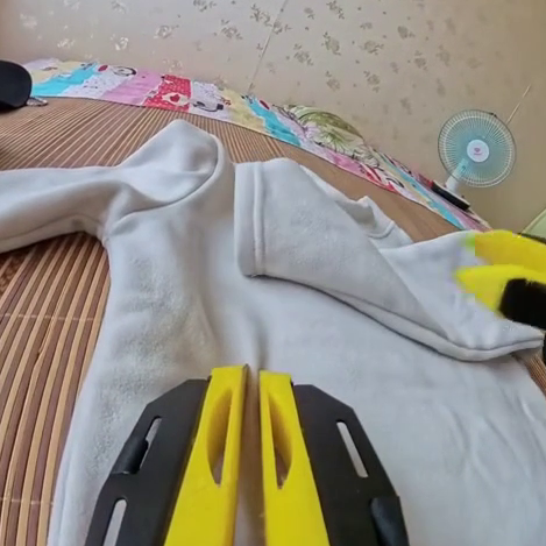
How far off is the surface at <154, 211> from the surface at <490, 144>? Answer in a sentence. The segment joining the surface at <490, 144> and the surface at <154, 211> has a length of 2102 millimetres.
Is the surface at <9, 165> set back farther from the camera than the surface at <40, 201>? (yes/no) yes
Estimate the distance that separates the surface at <40, 201> and the surface at <518, 213>. Answer in a sentence. The 3D distance between the surface at <40, 201> and the surface at <518, 213> comes to 3228 millimetres.
How far does the surface at <518, 213> lie from the point of view of this shot? Answer in a sentence. The camera sees the surface at <518, 213> at a depth of 2459 millimetres.
Which of the surface at <154, 211> and the surface at <192, 110> is at the greater distance from the camera? Answer in a sentence. Of the surface at <154, 211> and the surface at <192, 110>, the more distant from the viewpoint is the surface at <192, 110>.
